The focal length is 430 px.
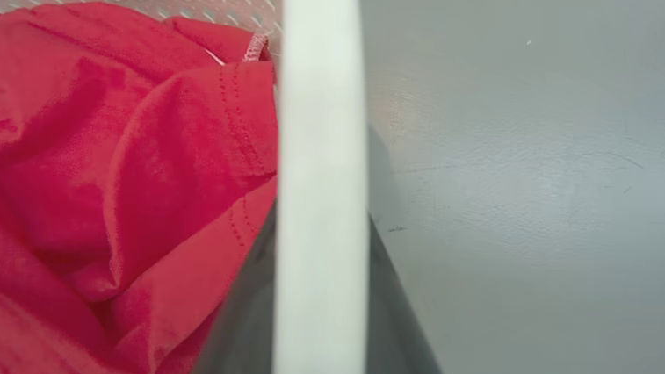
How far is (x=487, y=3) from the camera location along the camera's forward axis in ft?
0.87

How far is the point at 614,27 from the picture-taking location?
248 mm

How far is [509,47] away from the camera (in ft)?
0.86

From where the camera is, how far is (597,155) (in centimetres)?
24.4

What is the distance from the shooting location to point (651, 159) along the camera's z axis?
0.792ft

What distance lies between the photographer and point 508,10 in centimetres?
26.2

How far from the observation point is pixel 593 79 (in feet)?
0.82

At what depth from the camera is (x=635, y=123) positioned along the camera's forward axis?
0.805ft
